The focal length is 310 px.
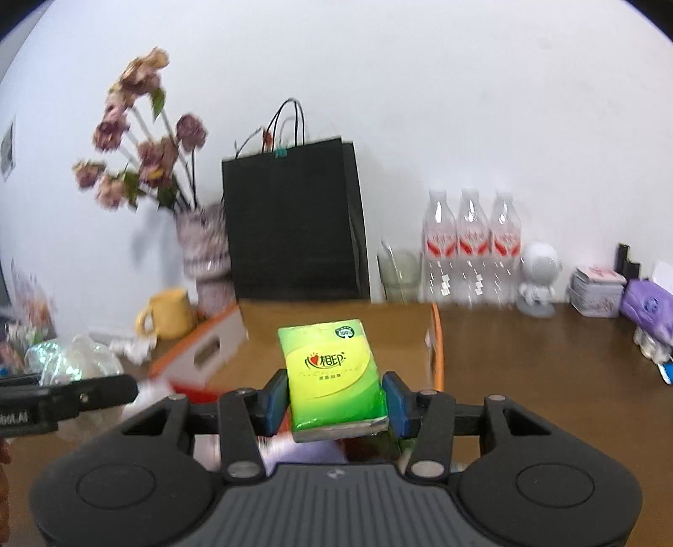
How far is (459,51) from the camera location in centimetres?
42.3

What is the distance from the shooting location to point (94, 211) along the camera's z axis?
0.81 metres

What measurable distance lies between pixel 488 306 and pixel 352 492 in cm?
59.8

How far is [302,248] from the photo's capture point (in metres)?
0.55

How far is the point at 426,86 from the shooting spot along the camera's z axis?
0.47 meters

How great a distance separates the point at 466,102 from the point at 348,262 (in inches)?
15.20

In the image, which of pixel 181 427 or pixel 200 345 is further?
pixel 200 345

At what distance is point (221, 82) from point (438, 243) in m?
0.61

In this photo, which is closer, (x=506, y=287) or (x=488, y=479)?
(x=488, y=479)

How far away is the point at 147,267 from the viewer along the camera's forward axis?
2.711ft

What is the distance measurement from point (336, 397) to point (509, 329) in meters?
0.46

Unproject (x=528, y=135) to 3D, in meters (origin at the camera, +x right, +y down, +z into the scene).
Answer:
(0.363, -0.319, 0.454)

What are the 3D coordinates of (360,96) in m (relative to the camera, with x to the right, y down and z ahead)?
(0.043, -0.399, 0.515)

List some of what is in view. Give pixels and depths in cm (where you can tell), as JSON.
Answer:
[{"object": "white figurine", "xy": [539, 278], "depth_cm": 49.4}, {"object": "purple pack", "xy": [648, 307]}, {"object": "green tissue pack", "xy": [332, 370], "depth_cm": 13.5}, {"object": "plastic bag", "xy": [72, 358], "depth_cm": 13.6}]

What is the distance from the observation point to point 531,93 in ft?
1.36

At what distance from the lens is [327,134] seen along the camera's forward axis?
1.846 ft

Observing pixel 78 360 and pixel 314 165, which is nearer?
pixel 78 360

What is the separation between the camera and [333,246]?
1.725 ft
